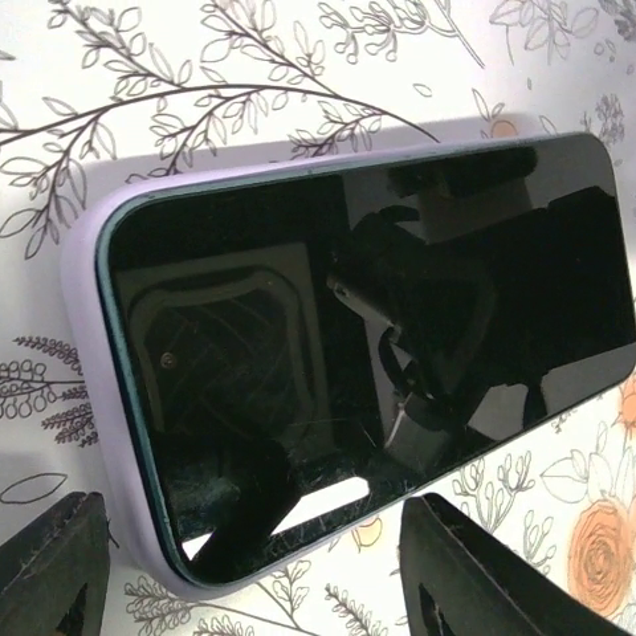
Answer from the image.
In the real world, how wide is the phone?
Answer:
roughly 73 mm
